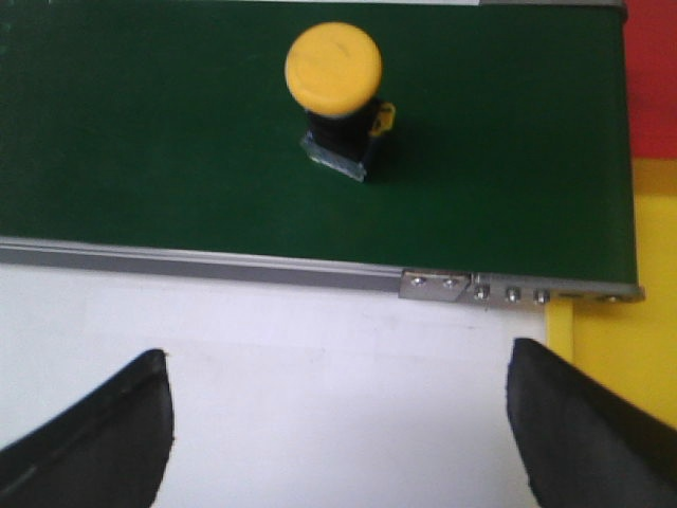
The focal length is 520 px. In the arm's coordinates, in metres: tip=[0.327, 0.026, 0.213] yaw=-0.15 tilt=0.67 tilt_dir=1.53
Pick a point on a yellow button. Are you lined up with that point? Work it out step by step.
Yellow button: at (332, 68)
Where the gripper would land if lowered straight down: (377, 399)
Error right in the picture ≈ -0.007 m
Error up in the picture ≈ 0.118 m
Picture right, in the arm's axes = (cos(yaw), sin(yaw)) = (cos(-0.15), sin(-0.15)) = (0.989, -0.149)
Picture up, in the arm's axes = (-sin(yaw), cos(yaw)) = (0.149, 0.989)
Move = error right · picture right + error up · picture up = -0.007 · (0.989, -0.149) + 0.118 · (0.149, 0.989) = (0.011, 0.118) m
Target = tip + move = (0.327, 0.026) + (0.011, 0.118) = (0.338, 0.144) m
Distance to move = √(0.011² + 0.118²) = 0.119 m
Lined up (within 0.02 m)? 0.119 ≥ 0.02, so no
